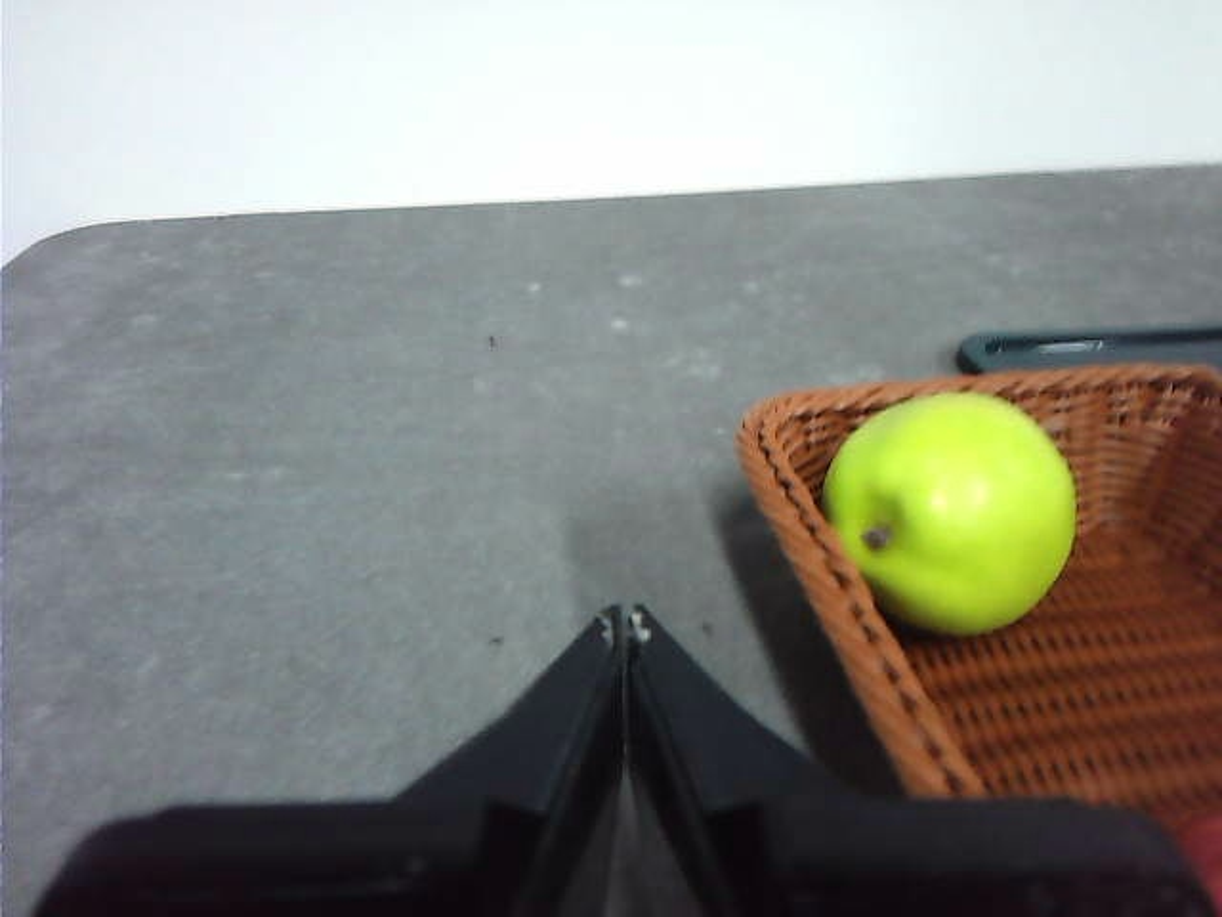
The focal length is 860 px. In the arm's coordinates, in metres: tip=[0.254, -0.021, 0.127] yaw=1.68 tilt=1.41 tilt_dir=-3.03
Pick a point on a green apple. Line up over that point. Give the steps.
Green apple: pixel (953, 507)
Where the gripper would land: below the picture
Gap right in the picture ≈ 0.092 m
Gap up in the picture ≈ 0.103 m
Picture right, in the arm's axes = (cos(yaw), sin(yaw)) = (cos(1.68), sin(1.68)) = (-0.109, 0.994)
Picture up, in the arm's axes = (-sin(yaw), cos(yaw)) = (-0.994, -0.109)
Move = gap right · picture right + gap up · picture up = 0.092 · (-0.109, 0.994) + 0.103 · (-0.994, -0.109) = (-0.112, 0.080) m
Goal = tip + move = (0.254, -0.021) + (-0.112, 0.080) = (0.142, 0.059) m
Distance to move = √((-0.112)² + 0.080²) = 0.138 m
Lined up to begin with (within 0.02 m)? 0.138 ≥ 0.02, so no
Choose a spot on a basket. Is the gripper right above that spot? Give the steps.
Basket: pixel (841, 593)
Where the gripper would land: below the picture
Gap right in the picture ≈ 0.056 m
Gap up in the picture ≈ 0.075 m
Picture right, in the arm's axes = (cos(yaw), sin(yaw)) = (cos(1.68), sin(1.68)) = (-0.109, 0.994)
Picture up, in the arm's axes = (-sin(yaw), cos(yaw)) = (-0.994, -0.109)
Move = gap right · picture right + gap up · picture up = 0.056 · (-0.109, 0.994) + 0.075 · (-0.994, -0.109) = (-0.081, 0.047) m
Goal = tip + move = (0.254, -0.021) + (-0.081, 0.047) = (0.173, 0.026) m
Distance to move = √((-0.081)² + 0.047²) = 0.094 m
Lined up (within 0.02 m)? 0.094 ≥ 0.02, so no
